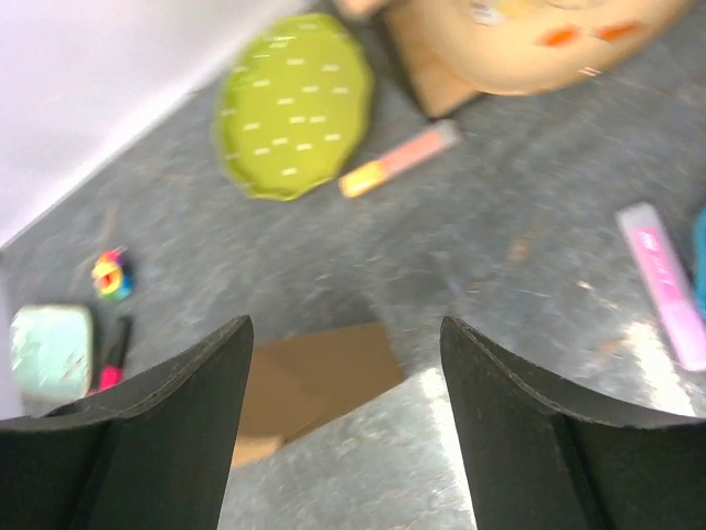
Which is nearer to the camera, would you say: the spot at pixel (353,166) or the spot at pixel (548,209)? the spot at pixel (548,209)
I'd like the distance from the camera to the spot at pixel (511,451). 85 mm
In this picture, how far from the camera is the spot at pixel (289,424)? 240 mm
The spot at pixel (474,479) — depth? 110 mm
Relative to the camera, is the spot at pixel (575,428) nearer than the spot at pixel (331,52)? (Y/N) Y
Please compute the straight-line distance between the spot at pixel (474,479) and the spot at pixel (575,428). 58 mm
